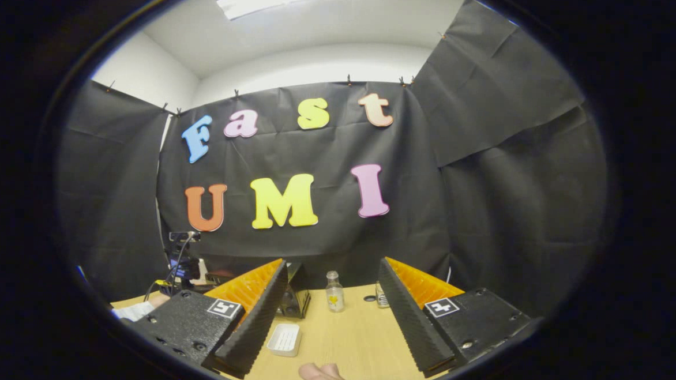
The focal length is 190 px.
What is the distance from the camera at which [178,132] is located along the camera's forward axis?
3.076ft

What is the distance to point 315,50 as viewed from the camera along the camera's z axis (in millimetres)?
1510

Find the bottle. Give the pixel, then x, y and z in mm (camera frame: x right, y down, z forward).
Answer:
(334, 292), at (-7, 409, 561)

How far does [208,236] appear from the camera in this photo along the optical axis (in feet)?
2.808

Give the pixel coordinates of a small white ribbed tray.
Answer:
[285,339]

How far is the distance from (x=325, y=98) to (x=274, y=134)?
0.427 m

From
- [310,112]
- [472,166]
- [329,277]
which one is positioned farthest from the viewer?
[310,112]

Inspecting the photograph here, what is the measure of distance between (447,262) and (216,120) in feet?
5.847

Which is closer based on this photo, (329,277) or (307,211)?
(329,277)

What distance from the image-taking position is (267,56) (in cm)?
151.2

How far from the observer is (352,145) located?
998 mm

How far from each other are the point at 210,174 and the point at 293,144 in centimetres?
55.9

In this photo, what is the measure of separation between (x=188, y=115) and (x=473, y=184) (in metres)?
1.920

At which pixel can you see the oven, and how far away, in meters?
(295,295), 0.499 meters

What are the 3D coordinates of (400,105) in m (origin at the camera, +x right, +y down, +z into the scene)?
(0.405, -0.613, 1.037)

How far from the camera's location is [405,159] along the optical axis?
100.3cm

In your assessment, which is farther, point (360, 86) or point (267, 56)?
point (267, 56)

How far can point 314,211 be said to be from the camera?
945 mm

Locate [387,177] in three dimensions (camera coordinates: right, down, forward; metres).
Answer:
(0.265, -0.073, 0.970)

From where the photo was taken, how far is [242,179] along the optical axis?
0.950m
